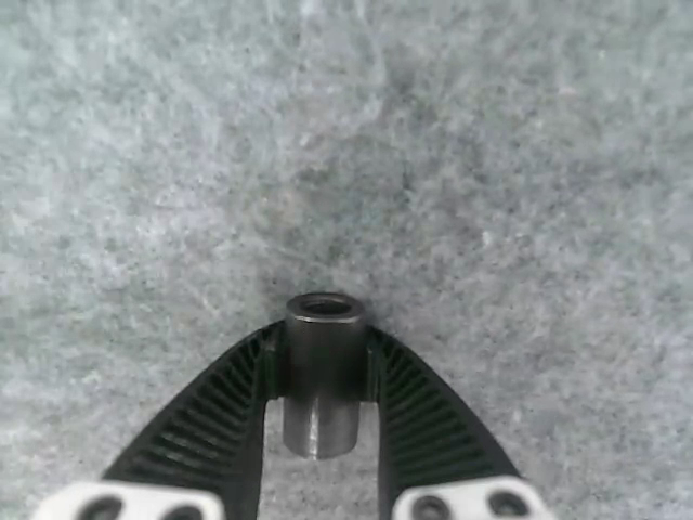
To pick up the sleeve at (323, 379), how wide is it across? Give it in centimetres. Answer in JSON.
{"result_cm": 1.9}
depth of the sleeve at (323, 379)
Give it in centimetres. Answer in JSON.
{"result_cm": 10.8}
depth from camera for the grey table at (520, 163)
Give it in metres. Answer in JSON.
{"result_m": 0.108}
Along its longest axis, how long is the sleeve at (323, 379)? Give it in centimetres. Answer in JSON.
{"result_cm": 3.8}
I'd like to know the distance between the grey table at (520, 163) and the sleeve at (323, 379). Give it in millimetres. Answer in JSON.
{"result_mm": 65}
